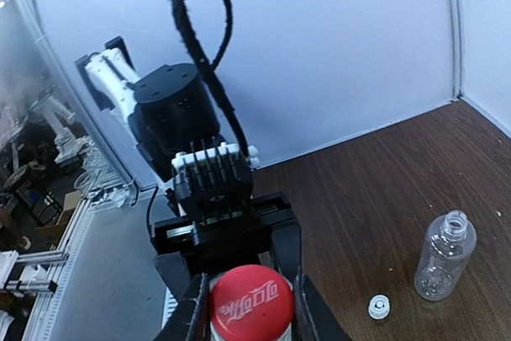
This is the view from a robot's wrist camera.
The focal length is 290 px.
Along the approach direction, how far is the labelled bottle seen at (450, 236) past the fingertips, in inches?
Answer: Around 4.9 inches
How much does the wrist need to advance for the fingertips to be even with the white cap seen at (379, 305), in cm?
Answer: Around 14.7 centimetres
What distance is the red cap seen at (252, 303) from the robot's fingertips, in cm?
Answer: Around 1.4 centimetres
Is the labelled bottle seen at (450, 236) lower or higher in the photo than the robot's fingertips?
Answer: Higher
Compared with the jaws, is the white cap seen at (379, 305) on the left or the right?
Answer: Right
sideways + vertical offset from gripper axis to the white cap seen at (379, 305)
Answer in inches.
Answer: Right: 7.5 inches; down: 10.6 inches
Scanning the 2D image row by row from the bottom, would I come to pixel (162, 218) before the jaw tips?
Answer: No
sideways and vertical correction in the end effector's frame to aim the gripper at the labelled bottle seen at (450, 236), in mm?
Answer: Right: 227 millimetres; down: 115 millimetres
